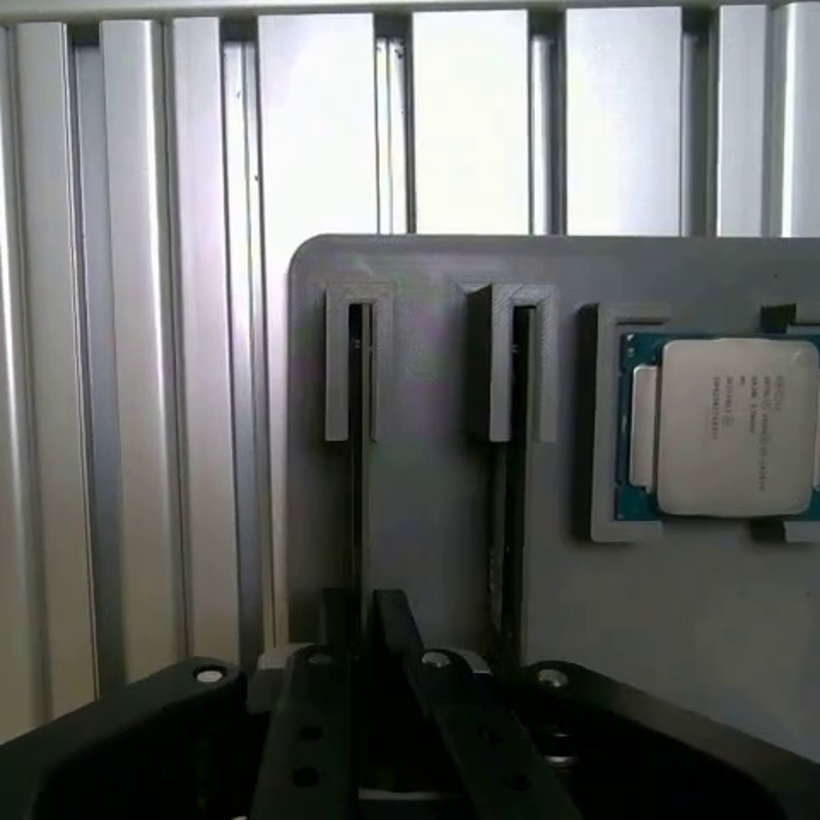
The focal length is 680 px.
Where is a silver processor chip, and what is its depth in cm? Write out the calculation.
Position in the image: (740, 397)
Endpoints: (733, 517), (741, 338)
Apparent size = √((741 − 733)² + (517 − 338)²) = 179 px
Actual size ≈ 4.2 cm
Depth = focal length × actual size / apparent size = 680 × 4.2 / 179 = 16.0 cm
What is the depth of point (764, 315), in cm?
16.6
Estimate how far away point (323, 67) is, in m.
0.17
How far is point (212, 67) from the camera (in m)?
0.18
